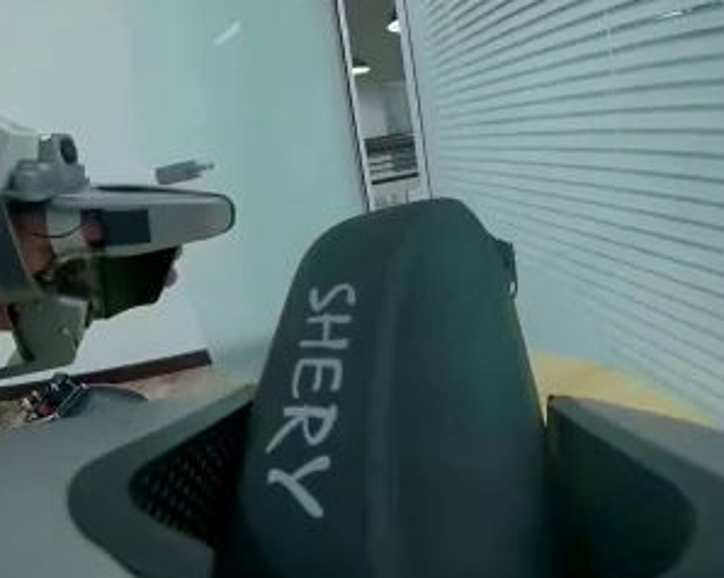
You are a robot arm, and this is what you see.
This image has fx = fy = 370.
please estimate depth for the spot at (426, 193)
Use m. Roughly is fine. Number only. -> 0.91
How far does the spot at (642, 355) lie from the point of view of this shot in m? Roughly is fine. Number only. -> 0.40
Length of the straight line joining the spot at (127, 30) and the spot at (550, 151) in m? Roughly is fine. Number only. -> 1.68
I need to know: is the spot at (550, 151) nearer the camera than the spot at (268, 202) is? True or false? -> true
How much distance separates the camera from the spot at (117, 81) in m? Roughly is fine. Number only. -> 1.24
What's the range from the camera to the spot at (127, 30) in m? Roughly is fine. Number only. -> 1.16
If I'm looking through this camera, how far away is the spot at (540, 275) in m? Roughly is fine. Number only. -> 0.57
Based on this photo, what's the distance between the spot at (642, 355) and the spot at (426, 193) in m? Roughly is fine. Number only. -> 0.64
